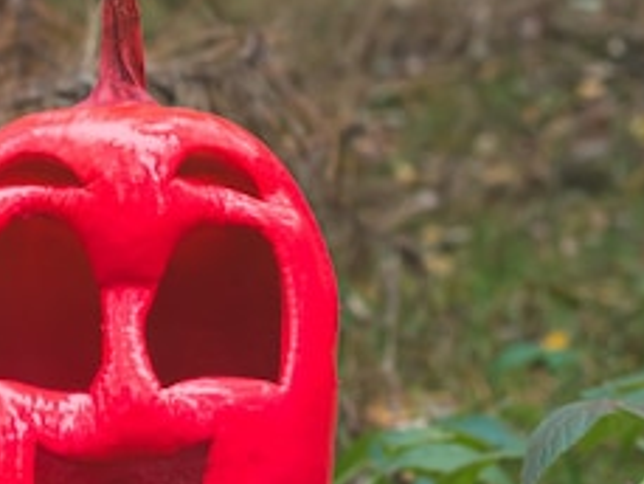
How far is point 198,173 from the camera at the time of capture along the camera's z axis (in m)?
1.38

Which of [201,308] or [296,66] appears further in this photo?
[296,66]

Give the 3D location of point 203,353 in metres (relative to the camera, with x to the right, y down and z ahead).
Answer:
(-0.10, 0.10, 1.47)

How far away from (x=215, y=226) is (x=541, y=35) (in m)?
5.27

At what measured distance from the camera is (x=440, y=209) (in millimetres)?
5344

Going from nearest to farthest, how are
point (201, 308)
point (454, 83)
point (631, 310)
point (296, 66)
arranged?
point (201, 308), point (296, 66), point (631, 310), point (454, 83)

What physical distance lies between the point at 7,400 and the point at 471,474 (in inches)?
27.3

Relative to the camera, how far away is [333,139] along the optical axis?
2.86m

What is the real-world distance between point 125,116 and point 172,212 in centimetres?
9

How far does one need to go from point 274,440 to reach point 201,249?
0.82ft

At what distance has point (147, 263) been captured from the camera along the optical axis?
1.27 meters

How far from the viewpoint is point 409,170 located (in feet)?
18.7

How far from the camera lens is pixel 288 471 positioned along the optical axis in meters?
1.24

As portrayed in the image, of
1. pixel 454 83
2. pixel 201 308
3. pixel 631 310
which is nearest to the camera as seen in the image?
pixel 201 308

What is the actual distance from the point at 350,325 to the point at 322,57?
10.0 ft

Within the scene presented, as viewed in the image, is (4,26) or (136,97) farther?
(4,26)

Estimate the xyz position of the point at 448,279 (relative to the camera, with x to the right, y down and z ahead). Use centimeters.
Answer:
(34, 10, 453)

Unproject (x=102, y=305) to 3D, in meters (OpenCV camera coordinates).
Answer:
(-0.17, 0.05, 1.30)

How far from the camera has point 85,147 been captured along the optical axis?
129 cm

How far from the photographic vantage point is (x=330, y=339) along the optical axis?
1.29m

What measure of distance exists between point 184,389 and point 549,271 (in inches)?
132

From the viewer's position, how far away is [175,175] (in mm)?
1300

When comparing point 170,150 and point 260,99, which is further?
point 260,99
